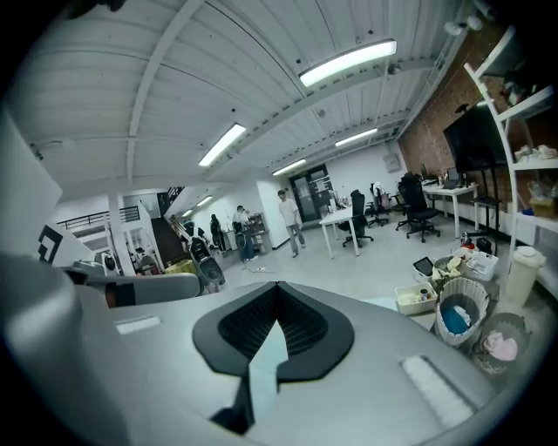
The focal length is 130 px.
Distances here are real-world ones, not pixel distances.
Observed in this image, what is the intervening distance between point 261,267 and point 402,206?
11.270ft

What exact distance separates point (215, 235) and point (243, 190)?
6.155ft

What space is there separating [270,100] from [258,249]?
12.724ft

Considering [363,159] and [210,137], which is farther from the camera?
[363,159]

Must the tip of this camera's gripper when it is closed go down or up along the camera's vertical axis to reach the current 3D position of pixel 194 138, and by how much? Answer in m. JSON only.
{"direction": "up", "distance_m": 1.456}

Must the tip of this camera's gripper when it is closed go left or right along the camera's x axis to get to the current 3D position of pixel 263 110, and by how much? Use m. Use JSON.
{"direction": "left", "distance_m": 0.278}

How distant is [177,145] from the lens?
1.739 meters

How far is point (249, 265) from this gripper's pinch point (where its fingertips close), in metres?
3.489

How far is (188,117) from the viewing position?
139.0 cm

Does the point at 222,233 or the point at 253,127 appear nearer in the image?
the point at 253,127

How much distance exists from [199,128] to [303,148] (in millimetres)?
3016

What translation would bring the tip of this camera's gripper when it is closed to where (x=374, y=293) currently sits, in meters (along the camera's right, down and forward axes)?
(1.068, 0.823, 1.068)

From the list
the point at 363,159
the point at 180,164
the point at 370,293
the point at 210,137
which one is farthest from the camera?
the point at 363,159

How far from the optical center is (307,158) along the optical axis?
14.495 feet

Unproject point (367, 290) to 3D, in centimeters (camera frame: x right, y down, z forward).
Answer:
(103.4, 88.1, 127.9)

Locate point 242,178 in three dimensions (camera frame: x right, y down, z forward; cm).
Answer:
(-128.8, -131.7, 425.0)

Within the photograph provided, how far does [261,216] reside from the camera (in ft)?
13.322

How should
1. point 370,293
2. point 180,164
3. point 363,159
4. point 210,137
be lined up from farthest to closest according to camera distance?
point 363,159, point 180,164, point 210,137, point 370,293

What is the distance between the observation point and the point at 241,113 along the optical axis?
1.749 metres

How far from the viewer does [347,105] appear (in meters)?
2.069

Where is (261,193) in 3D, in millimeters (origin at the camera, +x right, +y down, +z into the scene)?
(-627, -737, 4099)

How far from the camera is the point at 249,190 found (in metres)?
4.189

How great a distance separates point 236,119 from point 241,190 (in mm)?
2675

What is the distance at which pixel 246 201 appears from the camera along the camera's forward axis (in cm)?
432.0

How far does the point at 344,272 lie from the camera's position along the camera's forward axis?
181.9cm

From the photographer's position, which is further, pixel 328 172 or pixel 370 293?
pixel 328 172

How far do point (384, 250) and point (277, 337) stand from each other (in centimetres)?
235.0
